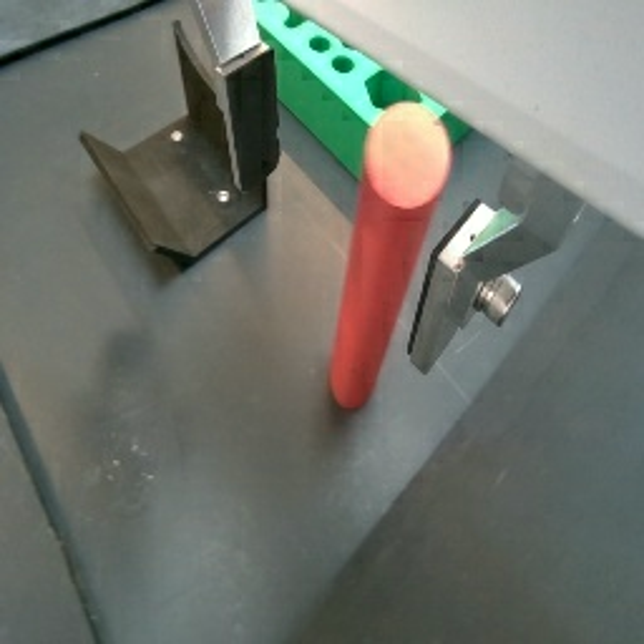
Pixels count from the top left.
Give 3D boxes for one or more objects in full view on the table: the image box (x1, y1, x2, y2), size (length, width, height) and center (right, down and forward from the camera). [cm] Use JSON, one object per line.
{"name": "red cylinder", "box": [330, 103, 450, 408], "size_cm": [5.1, 3.4, 15.1], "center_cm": [3.0, -1.3, 23.0]}

